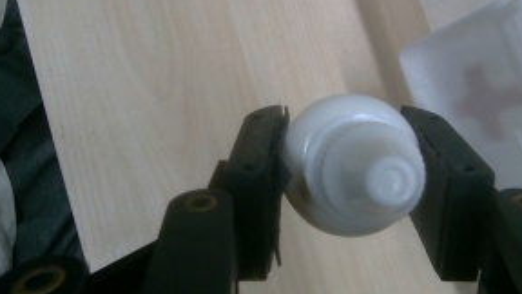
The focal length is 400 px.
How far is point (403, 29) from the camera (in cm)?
22.0
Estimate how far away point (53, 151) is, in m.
0.284
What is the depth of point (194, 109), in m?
0.212
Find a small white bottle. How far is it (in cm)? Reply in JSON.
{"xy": [350, 147], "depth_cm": 7.7}
